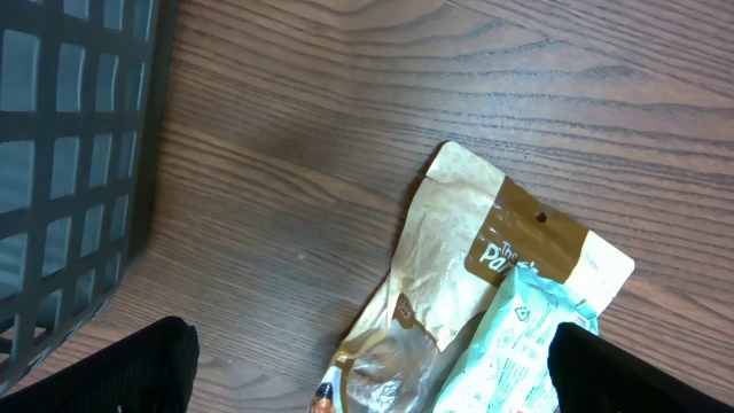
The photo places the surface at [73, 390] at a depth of 6 cm.
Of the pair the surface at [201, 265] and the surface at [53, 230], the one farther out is the surface at [201, 265].
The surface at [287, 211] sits 25 cm from the camera.
